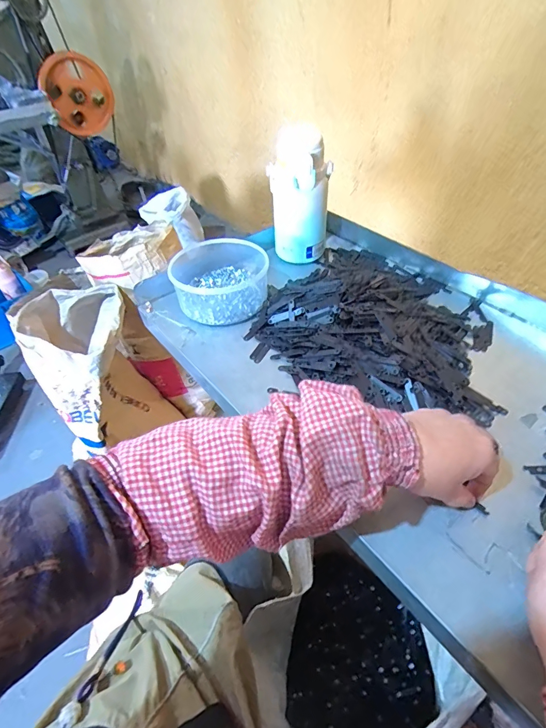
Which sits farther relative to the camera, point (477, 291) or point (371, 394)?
point (477, 291)

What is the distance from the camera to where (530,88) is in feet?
3.341

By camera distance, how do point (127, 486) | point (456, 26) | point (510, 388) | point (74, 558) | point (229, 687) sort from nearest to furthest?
point (74, 558) → point (127, 486) → point (229, 687) → point (510, 388) → point (456, 26)

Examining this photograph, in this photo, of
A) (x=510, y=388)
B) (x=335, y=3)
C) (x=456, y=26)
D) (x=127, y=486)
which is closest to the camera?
(x=127, y=486)

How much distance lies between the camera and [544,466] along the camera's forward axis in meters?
0.395

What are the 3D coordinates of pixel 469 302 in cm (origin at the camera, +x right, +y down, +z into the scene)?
(29.6, -9.2, 59.4)

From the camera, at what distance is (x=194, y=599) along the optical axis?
538 mm

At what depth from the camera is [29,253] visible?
2.452 m

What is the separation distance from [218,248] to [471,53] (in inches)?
40.18

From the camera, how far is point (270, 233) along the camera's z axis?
0.750 metres

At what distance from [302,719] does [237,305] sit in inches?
25.91

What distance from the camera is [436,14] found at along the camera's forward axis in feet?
3.667

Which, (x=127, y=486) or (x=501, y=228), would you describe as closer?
(x=127, y=486)

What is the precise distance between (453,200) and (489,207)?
134mm

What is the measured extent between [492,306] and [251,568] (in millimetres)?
551

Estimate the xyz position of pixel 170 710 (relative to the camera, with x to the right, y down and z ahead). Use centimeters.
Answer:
(-10.3, 34.6, 39.4)

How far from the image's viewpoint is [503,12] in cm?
99.8

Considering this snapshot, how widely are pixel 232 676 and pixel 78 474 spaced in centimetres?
31.2

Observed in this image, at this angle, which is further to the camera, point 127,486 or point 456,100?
point 456,100

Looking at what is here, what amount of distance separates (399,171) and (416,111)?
202mm

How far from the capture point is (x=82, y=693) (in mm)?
414

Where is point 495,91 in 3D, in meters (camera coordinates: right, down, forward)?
(0.611, -0.747, 1.081)

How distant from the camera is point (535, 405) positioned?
45.1 cm
